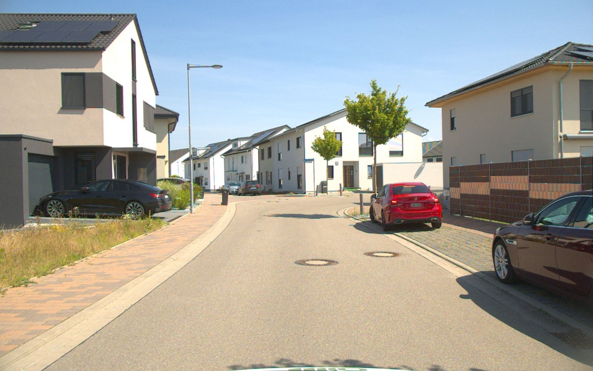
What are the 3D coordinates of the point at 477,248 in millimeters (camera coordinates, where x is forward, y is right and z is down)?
(11063, 3897, 1386)

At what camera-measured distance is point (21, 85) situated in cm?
1973

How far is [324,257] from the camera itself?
10106 millimetres

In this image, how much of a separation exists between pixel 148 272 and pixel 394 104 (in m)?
14.5

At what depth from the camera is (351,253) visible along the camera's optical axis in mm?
10813

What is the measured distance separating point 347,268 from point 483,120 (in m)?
20.2

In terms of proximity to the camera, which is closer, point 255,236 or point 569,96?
point 255,236

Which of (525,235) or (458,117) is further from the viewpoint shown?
(458,117)

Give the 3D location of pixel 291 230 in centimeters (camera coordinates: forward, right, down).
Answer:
(1577, -30, 143)

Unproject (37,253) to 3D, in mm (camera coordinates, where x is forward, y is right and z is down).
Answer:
(9415, -4973, 1275)

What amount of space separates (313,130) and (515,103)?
25.9m

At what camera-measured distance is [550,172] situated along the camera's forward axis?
1322 centimetres

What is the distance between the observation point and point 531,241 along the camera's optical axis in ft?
22.2

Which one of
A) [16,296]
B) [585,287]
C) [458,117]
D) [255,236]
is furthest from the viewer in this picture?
[458,117]

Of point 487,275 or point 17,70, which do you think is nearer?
point 487,275

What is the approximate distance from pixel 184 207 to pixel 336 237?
1295cm

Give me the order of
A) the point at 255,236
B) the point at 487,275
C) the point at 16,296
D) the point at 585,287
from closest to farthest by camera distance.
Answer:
the point at 585,287
the point at 16,296
the point at 487,275
the point at 255,236

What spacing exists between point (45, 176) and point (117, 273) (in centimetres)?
1337

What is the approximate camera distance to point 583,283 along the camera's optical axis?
18.5 ft

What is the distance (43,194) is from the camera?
63.2 feet

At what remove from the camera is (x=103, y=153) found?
20.9 m

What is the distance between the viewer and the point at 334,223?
18.4 meters

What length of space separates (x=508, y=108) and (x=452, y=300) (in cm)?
2004
